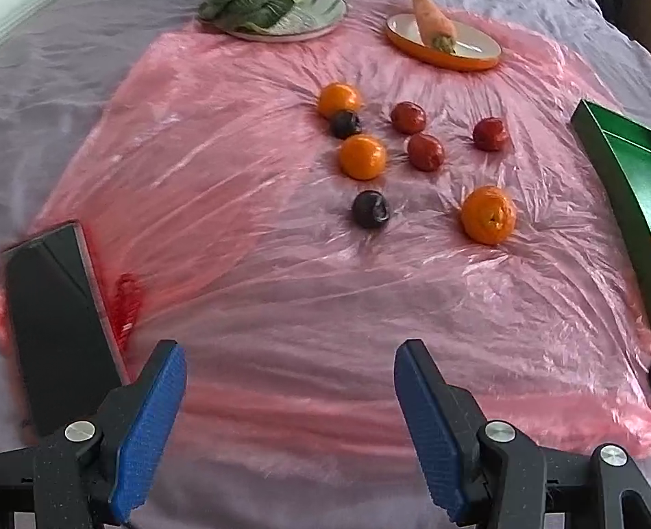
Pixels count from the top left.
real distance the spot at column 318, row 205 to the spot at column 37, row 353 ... 21.7 centimetres
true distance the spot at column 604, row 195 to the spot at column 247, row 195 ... 34.6 centimetres
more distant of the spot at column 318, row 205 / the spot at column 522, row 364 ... The spot at column 318, row 205
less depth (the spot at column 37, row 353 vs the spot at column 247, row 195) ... The spot at column 37, row 353
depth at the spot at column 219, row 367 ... 22.6 centimetres
